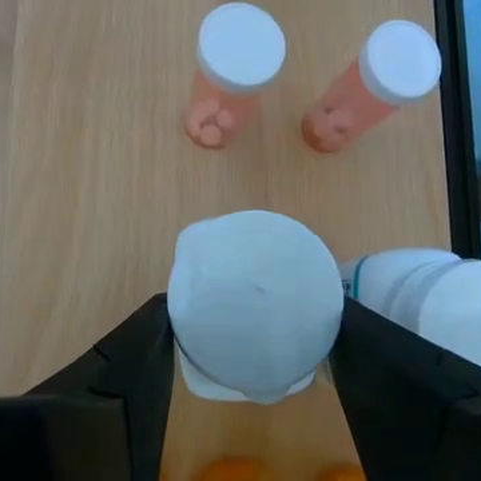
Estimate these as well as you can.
Q: Quick check: width of the white bottle at (x=255, y=291)? Tell me briefly.
A: Somewhere near 3.7 centimeters.
Q: Let me know the depth of the white bottle at (x=255, y=291). Tell me briefly.
A: It's 9.1 centimeters away.
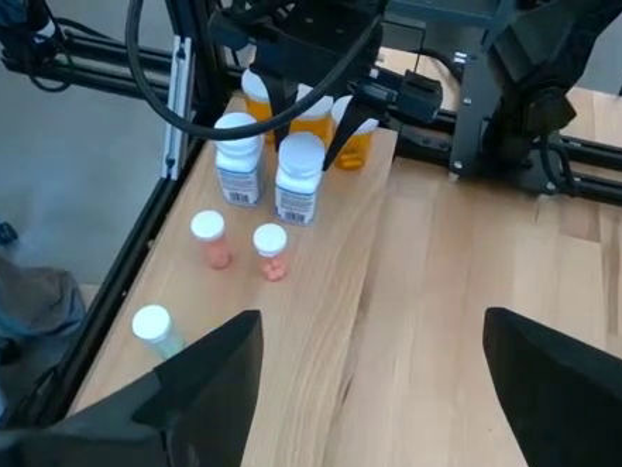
Q: Let me know the depth of the white cap at (x=271, y=239). Tell me briefly.
A: It's 36.6 centimeters away.
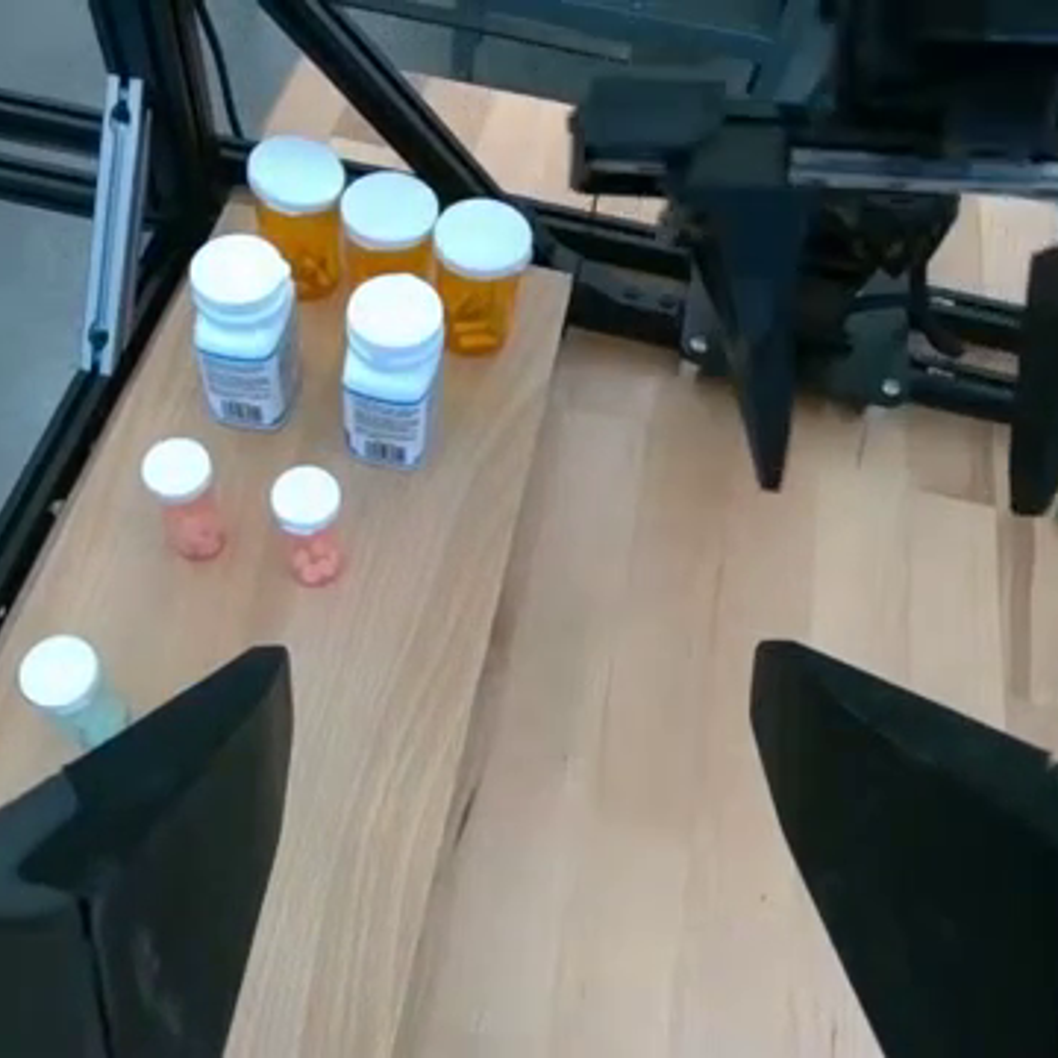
Q: Let me know the depth of the white cap at (x=389, y=204). Tell me briefly.
A: It's 44.1 centimeters away.
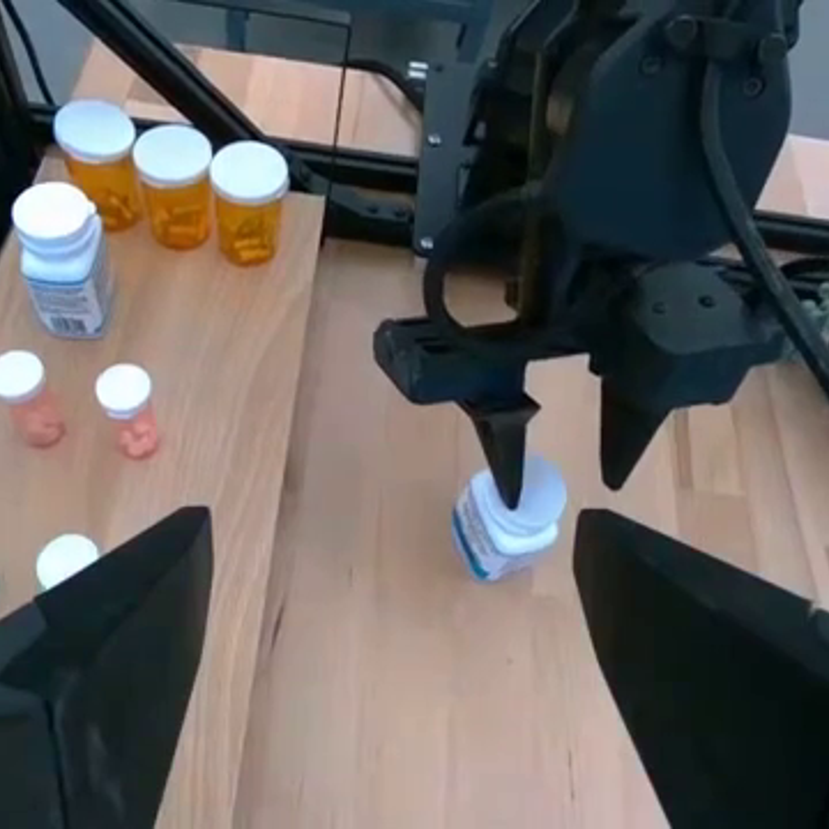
Q: Let me know the depth of the white bottle at (x=54, y=215). Tell me briefly.
A: It's 37.5 centimeters away.
